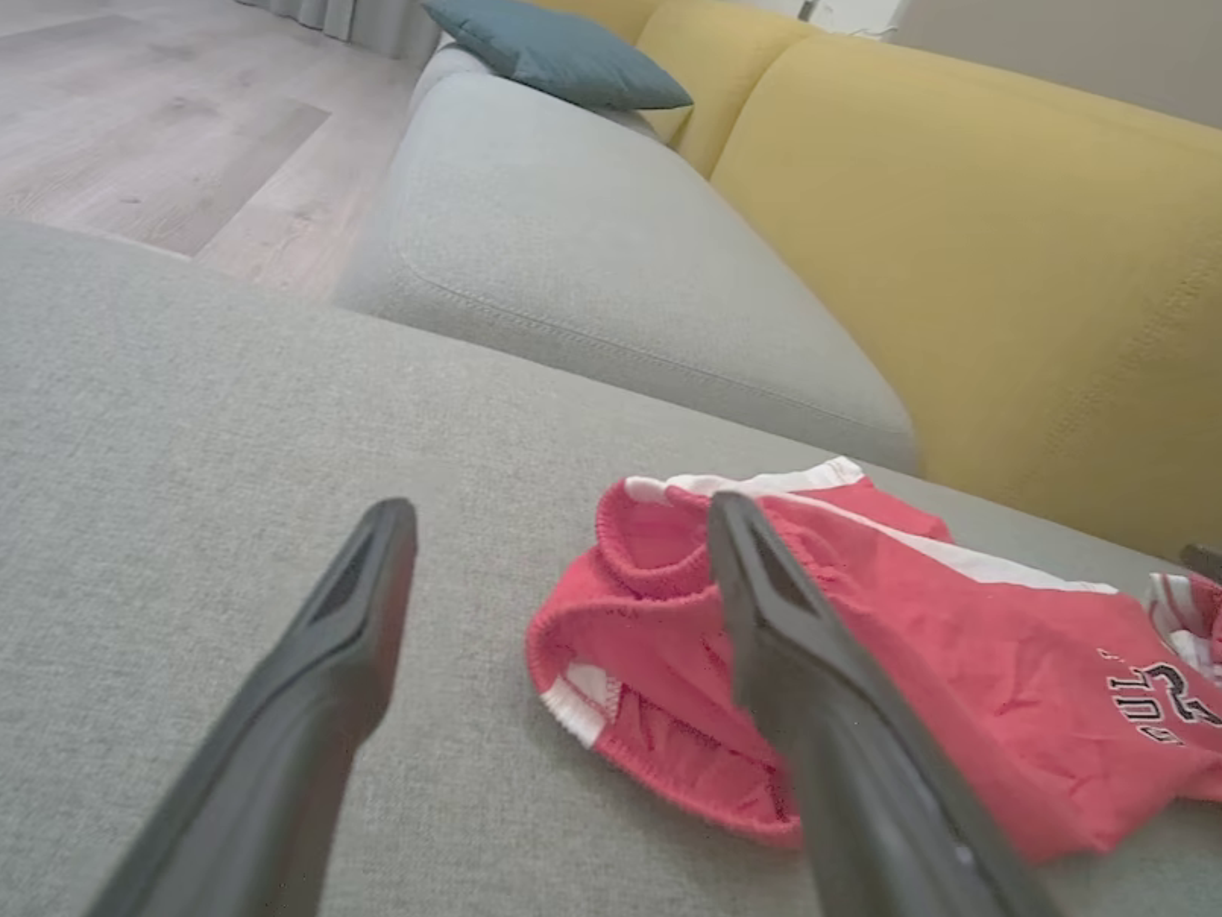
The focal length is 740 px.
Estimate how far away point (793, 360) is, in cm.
68.3
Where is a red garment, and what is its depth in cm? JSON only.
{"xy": [1080, 723], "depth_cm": 26.4}
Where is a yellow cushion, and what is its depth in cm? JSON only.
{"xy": [1121, 290], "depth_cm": 61.3}
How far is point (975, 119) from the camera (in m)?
0.854
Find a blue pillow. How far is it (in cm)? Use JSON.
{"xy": [547, 47], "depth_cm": 152.5}
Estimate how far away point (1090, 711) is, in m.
0.271
